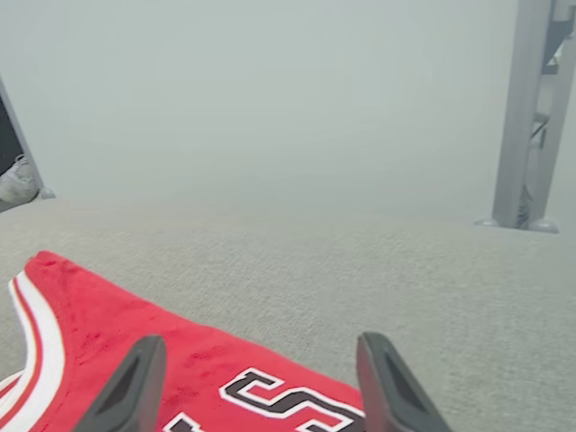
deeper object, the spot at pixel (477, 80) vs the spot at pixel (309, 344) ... the spot at pixel (477, 80)
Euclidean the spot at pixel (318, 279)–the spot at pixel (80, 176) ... 0.86 m
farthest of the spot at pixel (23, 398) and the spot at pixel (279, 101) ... the spot at pixel (279, 101)
